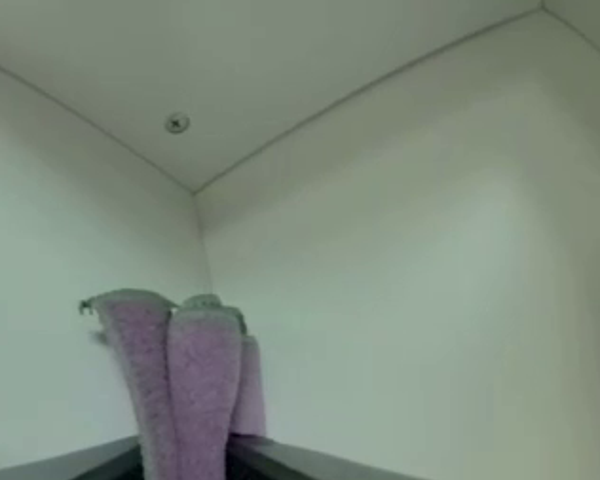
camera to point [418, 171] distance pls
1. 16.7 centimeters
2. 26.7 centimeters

1.

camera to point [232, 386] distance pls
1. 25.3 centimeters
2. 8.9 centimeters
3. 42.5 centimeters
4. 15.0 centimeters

2.

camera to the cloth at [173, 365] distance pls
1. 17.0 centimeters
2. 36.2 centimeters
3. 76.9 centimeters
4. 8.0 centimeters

4.

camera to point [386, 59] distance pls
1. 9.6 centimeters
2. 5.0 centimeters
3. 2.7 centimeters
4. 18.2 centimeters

4.

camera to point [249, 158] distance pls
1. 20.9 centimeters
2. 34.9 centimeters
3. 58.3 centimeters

1.

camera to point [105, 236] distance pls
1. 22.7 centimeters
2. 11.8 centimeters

2.

